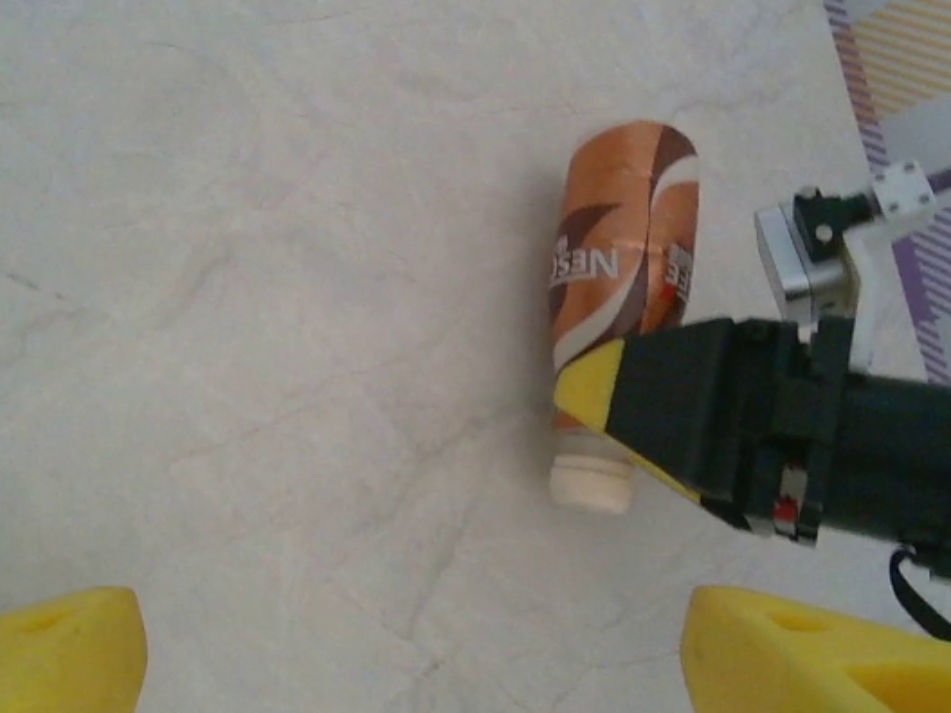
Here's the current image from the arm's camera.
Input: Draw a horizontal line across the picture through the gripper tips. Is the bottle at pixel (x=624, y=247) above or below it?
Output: above
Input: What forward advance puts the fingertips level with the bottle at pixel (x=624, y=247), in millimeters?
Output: 204 millimeters
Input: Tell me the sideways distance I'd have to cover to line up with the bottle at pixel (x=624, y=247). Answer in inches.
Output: right 3.4 inches
